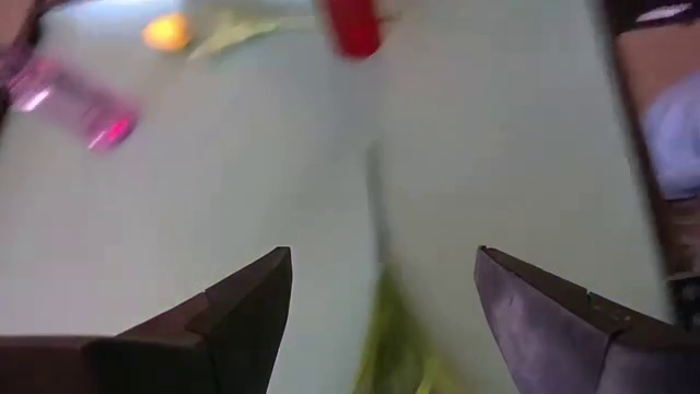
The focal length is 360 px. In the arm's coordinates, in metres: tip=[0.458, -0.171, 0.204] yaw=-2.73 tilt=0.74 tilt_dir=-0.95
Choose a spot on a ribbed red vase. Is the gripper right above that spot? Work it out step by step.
Ribbed red vase: pixel (353, 16)
Where the gripper would land: (410, 310)
Gap right in the picture ≈ -0.037 m
Gap up in the picture ≈ 0.264 m
Picture right, in the arm's axes = (cos(yaw), sin(yaw)) = (cos(-2.73), sin(-2.73)) = (-0.916, -0.400)
Picture up, in the arm's axes = (-sin(yaw), cos(yaw)) = (0.400, -0.916)
Move = gap right × picture right + gap up × picture up = -0.037 × (-0.916, -0.400) + 0.264 × (0.400, -0.916) = (0.139, -0.227) m
Target = tip + move = (0.458, -0.171) + (0.139, -0.227) = (0.597, -0.398) m
Length of the move = √(0.139² + (-0.227)²) = 0.266 m
Lined up (within 0.02 m)? 0.266 ≥ 0.02, so no
